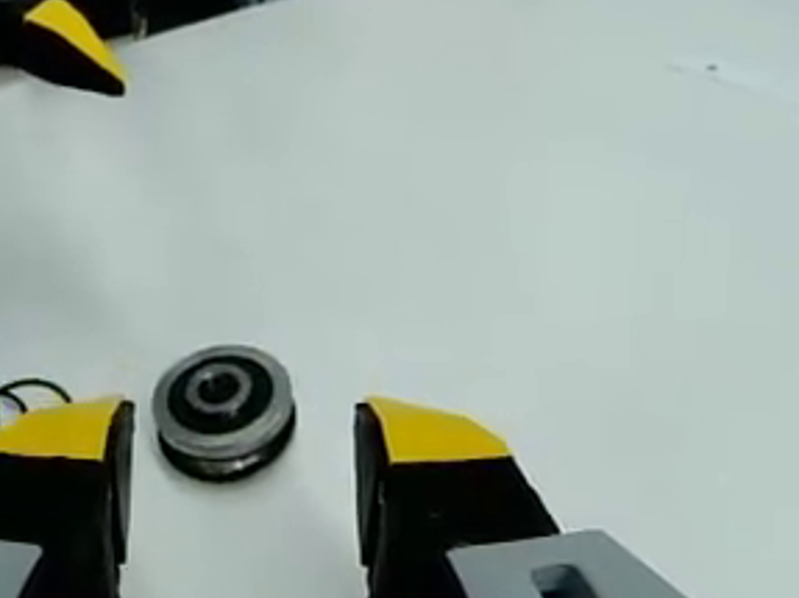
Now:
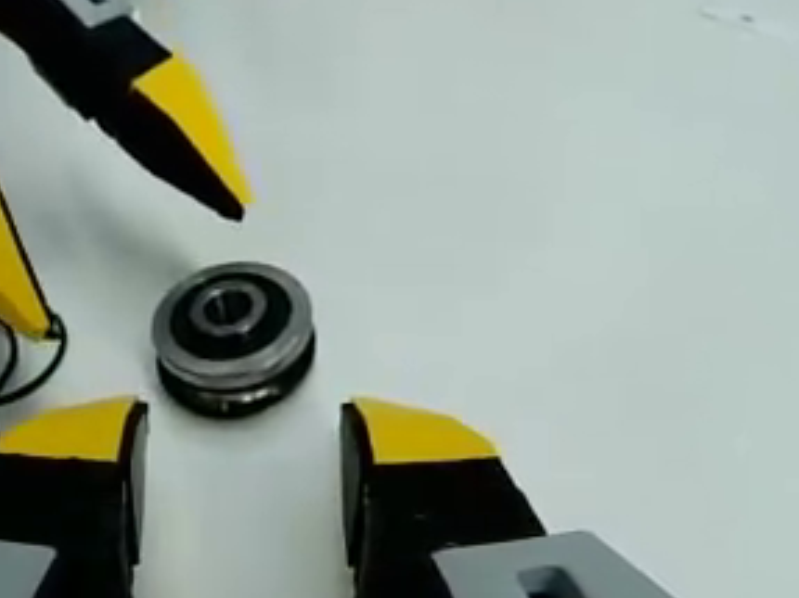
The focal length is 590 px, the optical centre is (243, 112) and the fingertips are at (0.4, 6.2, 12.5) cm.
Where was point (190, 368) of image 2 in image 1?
[186, 441]
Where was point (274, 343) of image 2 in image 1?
[259, 419]
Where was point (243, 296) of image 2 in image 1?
[231, 378]
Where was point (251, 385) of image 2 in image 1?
[240, 455]
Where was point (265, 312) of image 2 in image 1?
[251, 392]
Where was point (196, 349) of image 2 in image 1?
[191, 423]
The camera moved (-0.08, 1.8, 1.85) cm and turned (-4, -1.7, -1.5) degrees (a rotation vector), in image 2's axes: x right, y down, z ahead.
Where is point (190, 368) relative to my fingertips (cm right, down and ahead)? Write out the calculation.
Match in image 1: (186, 441)
Lens distortion: too large to triangulate
Depth: about 13.1 cm
Right of the camera: about -1.3 cm
Down from the camera: about 6.1 cm
From the fingertips = (right, down, depth) - fingertips = (-1.3, 6.1, 13.1) - (0.4, 6.2, 12.5) = (-1.7, -0.1, 0.6) cm
Is that point where the fingertips would close? maybe
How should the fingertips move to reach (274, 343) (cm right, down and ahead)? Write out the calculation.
Match in image 1: (259, 419)
Lens distortion: too large to triangulate
Depth: about 13.3 cm
Right of the camera: about 0.7 cm
Down from the camera: about 5.5 cm
From the fingertips = (right, down, depth) - fingertips = (0.7, 5.5, 13.3) - (0.4, 6.2, 12.5) = (0.3, -0.7, 0.8) cm
Is that point where the fingertips would close? maybe
